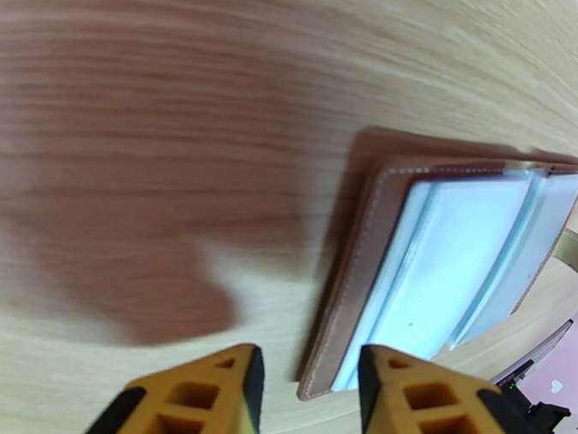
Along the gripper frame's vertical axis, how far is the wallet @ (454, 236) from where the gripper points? up by 20 mm
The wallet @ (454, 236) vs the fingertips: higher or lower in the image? higher
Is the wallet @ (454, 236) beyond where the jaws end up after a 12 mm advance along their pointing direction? yes
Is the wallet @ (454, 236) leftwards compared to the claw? no
